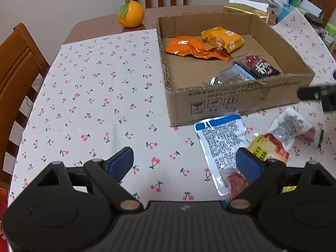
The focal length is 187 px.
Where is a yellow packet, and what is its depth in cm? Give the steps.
Position in the image: (222, 38)
Endpoints: (204, 30), (241, 47)
Size in the image = √((241 − 204)² + (47 − 30)²) = 41 px
Real size ≈ 9.0 cm
Depth = focal length × real size / size in the image = 187 × 9.0 / 41 = 41.0 cm
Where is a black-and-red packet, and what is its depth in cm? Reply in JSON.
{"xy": [260, 67], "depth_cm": 32.5}
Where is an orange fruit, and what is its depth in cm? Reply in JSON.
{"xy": [131, 14], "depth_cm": 45.3}
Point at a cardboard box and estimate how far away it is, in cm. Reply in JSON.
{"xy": [237, 97], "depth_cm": 25.9}
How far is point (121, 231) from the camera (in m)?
0.045
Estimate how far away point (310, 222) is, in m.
0.042
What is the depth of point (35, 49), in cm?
37.8
